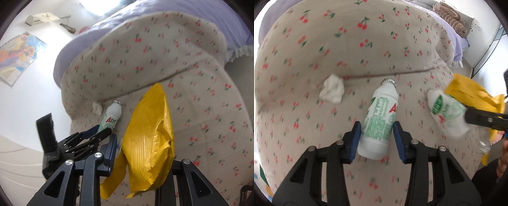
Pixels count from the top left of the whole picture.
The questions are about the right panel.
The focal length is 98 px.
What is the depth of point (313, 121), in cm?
12.9
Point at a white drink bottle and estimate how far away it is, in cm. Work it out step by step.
Pixel: (379, 117)
Edges: (366, 115), (394, 122)
Size in the image = √((394 - 366)² + (122 - 115)²) = 29 px
Physical size ≈ 3.5 cm
Distance = focal length × physical size / size in the image = 98 × 3.5 / 29 = 11.8 cm
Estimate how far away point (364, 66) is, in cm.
14.4
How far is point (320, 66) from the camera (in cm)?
11.7
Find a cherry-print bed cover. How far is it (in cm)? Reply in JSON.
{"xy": [349, 50], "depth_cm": 11.3}
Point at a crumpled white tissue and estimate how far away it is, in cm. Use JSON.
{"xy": [332, 90], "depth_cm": 14.2}
